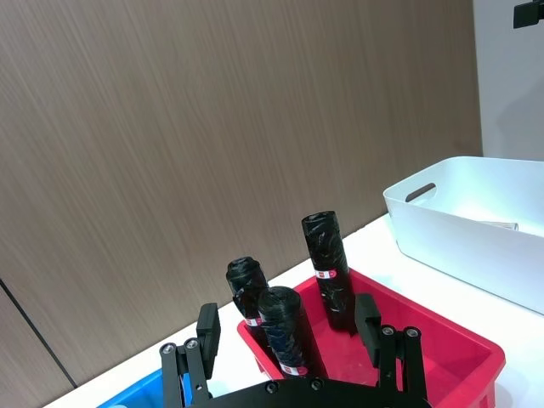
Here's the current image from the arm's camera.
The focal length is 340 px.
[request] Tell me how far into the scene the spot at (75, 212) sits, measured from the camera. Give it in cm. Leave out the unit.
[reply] 46.8
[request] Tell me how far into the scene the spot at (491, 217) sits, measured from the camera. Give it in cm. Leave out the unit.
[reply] 58.8
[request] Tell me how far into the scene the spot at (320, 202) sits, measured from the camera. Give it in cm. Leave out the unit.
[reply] 65.1
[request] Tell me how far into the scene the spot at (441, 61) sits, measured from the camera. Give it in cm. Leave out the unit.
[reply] 73.3
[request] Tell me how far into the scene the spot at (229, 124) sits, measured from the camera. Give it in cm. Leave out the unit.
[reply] 54.8
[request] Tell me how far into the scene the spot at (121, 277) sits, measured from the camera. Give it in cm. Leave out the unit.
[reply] 50.6
